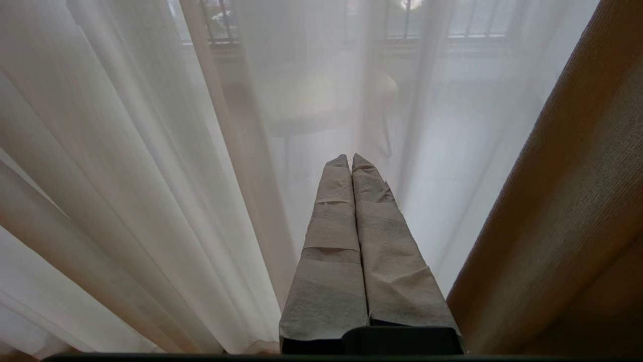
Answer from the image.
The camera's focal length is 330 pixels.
**Question:** Find the distance between the sheers at pixel (151,176) and the camera. Roughly is fine.
**Answer:** roughly 49 cm

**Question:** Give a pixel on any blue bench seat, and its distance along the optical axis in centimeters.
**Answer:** no blue bench seat in this image

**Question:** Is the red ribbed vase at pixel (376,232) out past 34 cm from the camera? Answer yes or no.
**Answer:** red ribbed vase not visible

**Question:** Out of the surface at (179,148) and the surface at (110,292), which one is the farther away?
**Answer:** the surface at (110,292)

**Question:** how far between the surface at (128,181) and the surface at (40,61)
Roughly is fine.
**Answer:** roughly 18 cm

